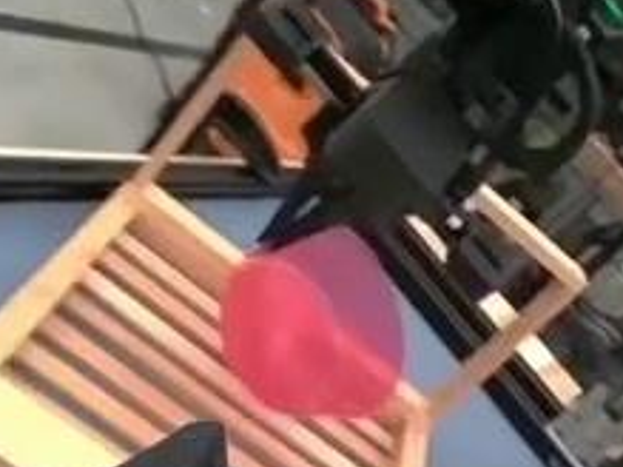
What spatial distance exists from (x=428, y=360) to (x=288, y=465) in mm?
249

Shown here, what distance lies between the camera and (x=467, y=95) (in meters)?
0.418

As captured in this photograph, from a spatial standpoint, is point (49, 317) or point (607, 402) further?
point (607, 402)

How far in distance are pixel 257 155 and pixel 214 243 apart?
0.162 metres

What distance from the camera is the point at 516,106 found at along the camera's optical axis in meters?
0.417

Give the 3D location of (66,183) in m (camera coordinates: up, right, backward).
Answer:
(0.029, -0.145, -0.568)

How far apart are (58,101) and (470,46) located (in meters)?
2.081

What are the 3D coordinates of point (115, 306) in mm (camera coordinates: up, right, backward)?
(-41, -107, -516)

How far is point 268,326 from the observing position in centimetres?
48.5

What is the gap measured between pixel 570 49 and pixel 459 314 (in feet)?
1.420

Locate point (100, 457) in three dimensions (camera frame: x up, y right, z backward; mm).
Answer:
(-49, -46, -202)

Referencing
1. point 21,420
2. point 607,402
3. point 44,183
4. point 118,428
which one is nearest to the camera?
point 21,420

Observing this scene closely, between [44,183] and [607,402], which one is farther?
[607,402]

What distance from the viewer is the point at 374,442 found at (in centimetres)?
59.0

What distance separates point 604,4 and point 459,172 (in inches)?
3.92

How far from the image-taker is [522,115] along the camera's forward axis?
1.372ft

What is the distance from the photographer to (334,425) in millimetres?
571

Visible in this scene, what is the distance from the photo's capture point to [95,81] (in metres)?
2.557

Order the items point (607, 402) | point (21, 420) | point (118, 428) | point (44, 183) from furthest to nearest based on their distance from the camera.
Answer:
1. point (607, 402)
2. point (44, 183)
3. point (118, 428)
4. point (21, 420)

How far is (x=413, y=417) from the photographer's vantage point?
23.93 inches

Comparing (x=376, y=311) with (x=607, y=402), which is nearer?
(x=376, y=311)

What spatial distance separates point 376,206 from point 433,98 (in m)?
0.056

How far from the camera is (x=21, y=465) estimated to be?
0.615ft
